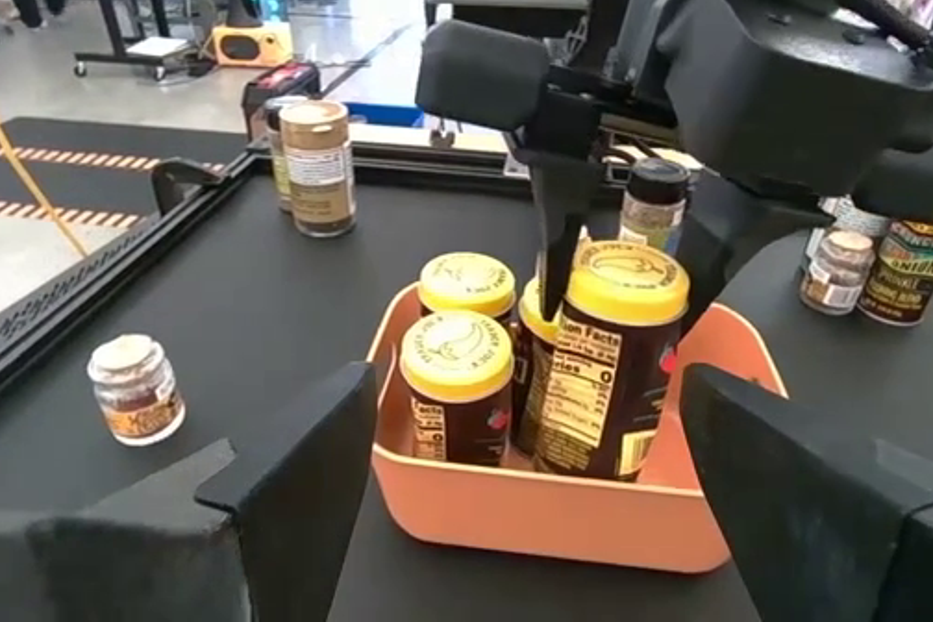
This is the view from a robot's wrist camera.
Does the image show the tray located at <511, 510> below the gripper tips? yes
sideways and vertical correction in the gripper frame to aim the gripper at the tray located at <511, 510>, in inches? right 0.2 inches and down 4.8 inches
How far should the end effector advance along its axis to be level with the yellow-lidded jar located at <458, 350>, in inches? roughly 5.5 inches
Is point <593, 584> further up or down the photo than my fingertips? down
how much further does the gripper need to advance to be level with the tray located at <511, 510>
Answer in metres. roughly 0.116 metres
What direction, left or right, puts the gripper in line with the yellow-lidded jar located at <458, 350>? left
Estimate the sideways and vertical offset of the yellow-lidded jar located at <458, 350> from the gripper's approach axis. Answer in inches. left 0.7 inches and down 2.2 inches
